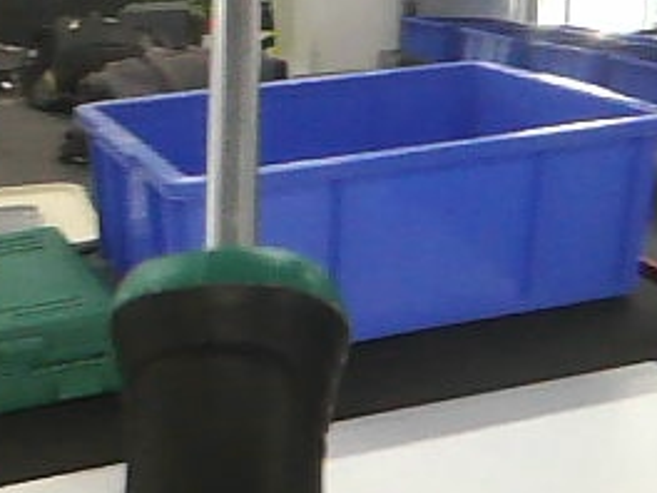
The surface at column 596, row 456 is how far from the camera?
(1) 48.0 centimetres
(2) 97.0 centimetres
(2) 97.0 centimetres
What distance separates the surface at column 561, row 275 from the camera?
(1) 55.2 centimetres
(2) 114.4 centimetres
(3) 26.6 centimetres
(2) 114.4 centimetres
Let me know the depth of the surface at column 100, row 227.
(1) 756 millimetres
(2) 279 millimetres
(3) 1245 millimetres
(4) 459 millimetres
(3) 1245 millimetres
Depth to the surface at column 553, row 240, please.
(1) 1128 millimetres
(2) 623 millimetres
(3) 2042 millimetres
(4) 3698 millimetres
(1) 1128 millimetres
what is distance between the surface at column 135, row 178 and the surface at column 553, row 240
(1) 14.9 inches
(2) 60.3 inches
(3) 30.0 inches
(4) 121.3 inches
(1) 14.9 inches
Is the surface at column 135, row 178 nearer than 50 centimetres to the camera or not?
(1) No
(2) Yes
(1) No
